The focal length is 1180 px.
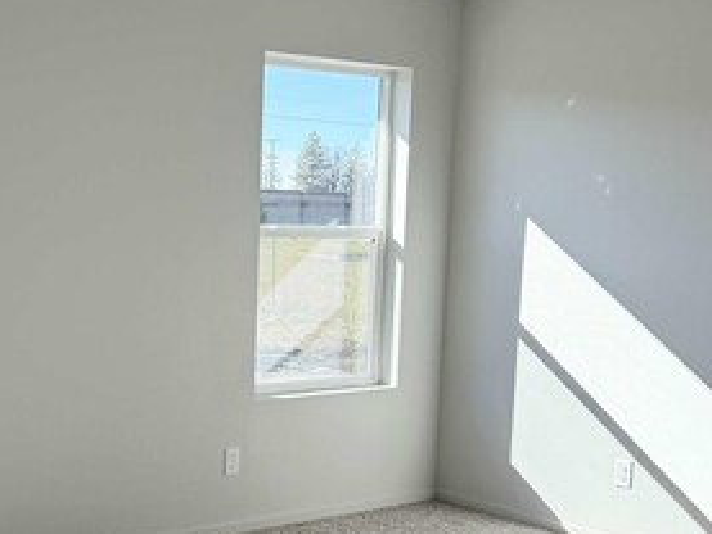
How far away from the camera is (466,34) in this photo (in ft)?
19.1

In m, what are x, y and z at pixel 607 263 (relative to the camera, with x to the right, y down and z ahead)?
(1.05, -0.01, 5.24)

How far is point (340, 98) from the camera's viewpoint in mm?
5505

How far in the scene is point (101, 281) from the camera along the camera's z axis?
453cm

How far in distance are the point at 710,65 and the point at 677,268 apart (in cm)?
79

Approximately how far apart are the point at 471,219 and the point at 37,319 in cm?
230

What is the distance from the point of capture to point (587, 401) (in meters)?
5.31

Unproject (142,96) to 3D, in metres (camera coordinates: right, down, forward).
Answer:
(-0.84, -0.67, 4.63)

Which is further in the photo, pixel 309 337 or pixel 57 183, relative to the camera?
pixel 309 337

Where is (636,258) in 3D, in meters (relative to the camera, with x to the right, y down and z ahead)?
(1.14, -0.03, 5.14)

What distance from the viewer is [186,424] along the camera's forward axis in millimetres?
4862

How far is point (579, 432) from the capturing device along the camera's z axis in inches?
210

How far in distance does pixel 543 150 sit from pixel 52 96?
2.26 meters

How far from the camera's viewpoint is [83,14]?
443cm

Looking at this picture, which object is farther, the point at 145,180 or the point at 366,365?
the point at 366,365

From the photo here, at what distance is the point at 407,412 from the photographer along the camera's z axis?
5.78 metres

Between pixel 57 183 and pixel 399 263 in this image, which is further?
pixel 399 263

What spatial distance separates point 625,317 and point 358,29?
1.71 metres

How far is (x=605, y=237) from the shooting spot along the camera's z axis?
17.2 ft

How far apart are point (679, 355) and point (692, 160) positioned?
30.6 inches

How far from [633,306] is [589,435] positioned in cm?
60
